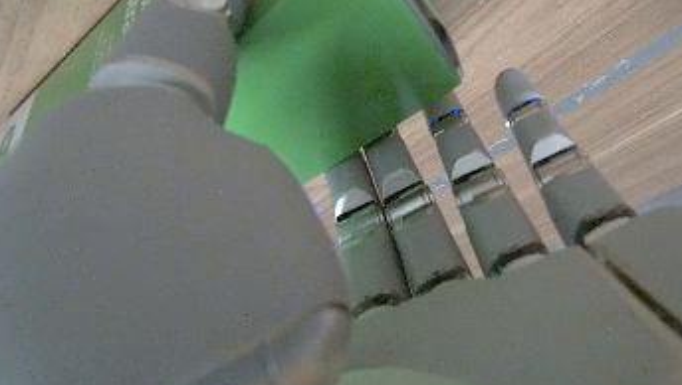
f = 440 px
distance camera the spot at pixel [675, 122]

It's about 13.1 inches away.

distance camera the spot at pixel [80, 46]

It's about 7.8 inches away.

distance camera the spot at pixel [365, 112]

It's about 5.0 inches away.

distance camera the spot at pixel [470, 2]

It's about 8.3 inches away.

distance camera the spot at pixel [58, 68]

It's about 8.1 inches away.

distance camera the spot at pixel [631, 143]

It's about 13.7 inches away.

